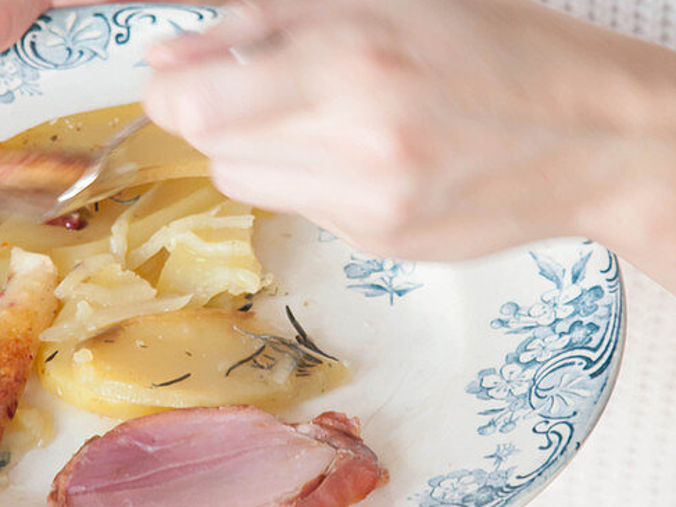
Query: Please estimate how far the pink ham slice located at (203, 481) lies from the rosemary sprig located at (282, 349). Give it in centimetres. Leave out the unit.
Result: 5.5
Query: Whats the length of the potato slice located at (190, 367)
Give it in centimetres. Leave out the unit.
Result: 8.6
